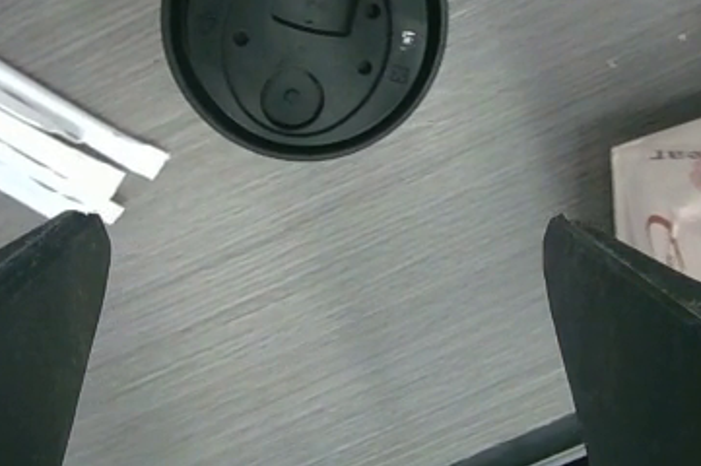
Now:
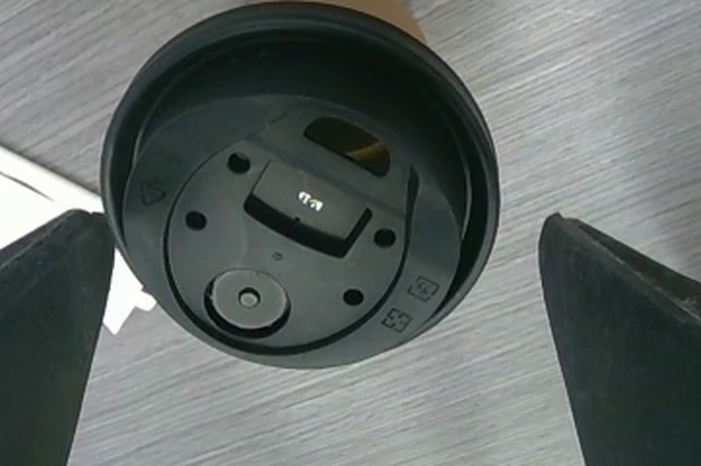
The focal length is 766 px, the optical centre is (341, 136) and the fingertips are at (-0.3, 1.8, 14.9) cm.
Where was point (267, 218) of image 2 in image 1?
[289, 23]
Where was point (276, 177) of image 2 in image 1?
out of view
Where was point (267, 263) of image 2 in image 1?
[298, 58]
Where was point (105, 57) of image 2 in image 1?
out of view
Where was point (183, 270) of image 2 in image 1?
[241, 83]
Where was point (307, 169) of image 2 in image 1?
out of view
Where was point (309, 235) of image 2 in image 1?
[321, 29]
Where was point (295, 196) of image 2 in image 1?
out of view
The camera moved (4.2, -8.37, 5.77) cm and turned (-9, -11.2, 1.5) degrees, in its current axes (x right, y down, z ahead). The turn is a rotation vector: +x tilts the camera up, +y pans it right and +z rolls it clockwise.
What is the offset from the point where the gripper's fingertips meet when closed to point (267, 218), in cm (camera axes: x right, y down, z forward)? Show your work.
Match in image 1: (289, 23)
Lens distortion: small
With the camera's turn undone = (289, 23) rotated by (9, 11.2, -1.5) degrees = (436, -106)
Disparity in y = -106 - 218 = -324 px
Pixels from centre = -106 - 136 = -242 px
Depth = (focal length × move down - pixels from centre × move ahead) / disparity = (766 × (-8.37) - (-242) × 5.77) / (-324) = (-6411.42 - (-1396.34)) / (-324) = -5015.08 / (-324) = 15.5 cm
Right of the camera = (x - centre x) × depth / focal length = (267 - 341) × 15.5 / 766 = -1.5 cm
Down from the camera = (y - centre y) × depth / focal length = (218 - 136) × 15.5 / 766 = 1.7 cm
Offset = (right, down, depth) - fingertips = (-1.5, 1.7, 15.5) - (-0.3, 1.8, 14.9) = (-1.2, -0.1, 0.6) cm
Between the fingers? yes
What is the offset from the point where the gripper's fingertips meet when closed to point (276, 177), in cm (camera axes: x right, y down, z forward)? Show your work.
Match in image 1: out of view, so can't triangulate
Depth ≈ 15.3 cm
Right of the camera = (x - centre x) × depth / focal length = (276 - 341) × 15.3 / 766 = -1.3 cm
Down from the camera = (y - centre y) × depth / focal length = (177 - 136) × 15.3 / 766 = 0.8 cm
Offset = (right, down, depth) - fingertips = (-1.3, 0.8, 15.3) - (-0.3, 1.8, 14.9) = (-1.0, -1.0, 0.4) cm
Between the fingers? maybe
